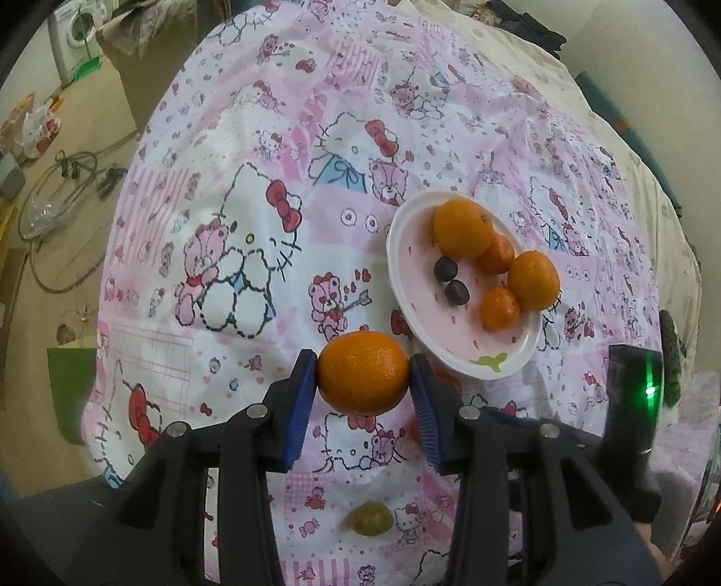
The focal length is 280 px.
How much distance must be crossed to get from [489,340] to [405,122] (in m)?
0.292

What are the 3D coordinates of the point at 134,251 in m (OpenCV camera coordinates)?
(-0.208, -0.034, 0.189)

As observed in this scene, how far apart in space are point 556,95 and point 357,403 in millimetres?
1203

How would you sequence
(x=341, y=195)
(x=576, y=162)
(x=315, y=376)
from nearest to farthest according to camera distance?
(x=315, y=376), (x=341, y=195), (x=576, y=162)

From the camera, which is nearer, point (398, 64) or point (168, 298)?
point (168, 298)

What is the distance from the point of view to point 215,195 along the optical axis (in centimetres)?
19.7

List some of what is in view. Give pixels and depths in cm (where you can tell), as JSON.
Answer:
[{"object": "green grape", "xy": [370, 518], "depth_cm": 14.7}, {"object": "mandarin", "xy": [362, 373], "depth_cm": 10.6}, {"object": "white plate", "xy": [408, 297]}, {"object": "pink cartoon-print cloth", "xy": [252, 189], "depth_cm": 19.8}]

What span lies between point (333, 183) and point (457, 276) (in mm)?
152

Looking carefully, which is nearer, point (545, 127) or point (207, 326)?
point (207, 326)

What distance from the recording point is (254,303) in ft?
0.579

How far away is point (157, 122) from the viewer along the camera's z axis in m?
0.190

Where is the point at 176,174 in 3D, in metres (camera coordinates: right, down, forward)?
(-0.180, -0.111, 0.209)

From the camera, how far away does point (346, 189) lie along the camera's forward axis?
0.800 ft

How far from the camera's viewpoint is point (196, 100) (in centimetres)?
21.7

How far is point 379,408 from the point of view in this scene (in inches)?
4.29

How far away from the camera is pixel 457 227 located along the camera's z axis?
0.241 m

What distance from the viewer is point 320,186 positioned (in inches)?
9.39

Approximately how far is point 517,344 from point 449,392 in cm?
20.9
